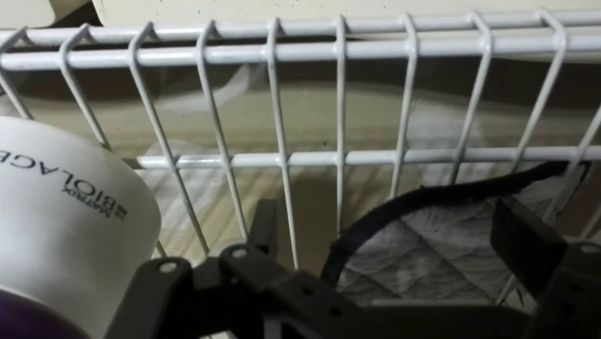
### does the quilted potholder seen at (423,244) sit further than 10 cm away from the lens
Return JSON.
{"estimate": true}

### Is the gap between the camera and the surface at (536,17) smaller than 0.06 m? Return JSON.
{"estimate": false}

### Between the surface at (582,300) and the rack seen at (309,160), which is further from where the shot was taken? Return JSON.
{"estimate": "rack seen at (309,160)"}

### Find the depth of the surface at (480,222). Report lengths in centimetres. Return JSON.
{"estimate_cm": 17.1}

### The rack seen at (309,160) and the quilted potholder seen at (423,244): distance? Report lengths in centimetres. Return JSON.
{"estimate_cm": 6.1}

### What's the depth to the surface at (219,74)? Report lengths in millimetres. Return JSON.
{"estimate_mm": 696}

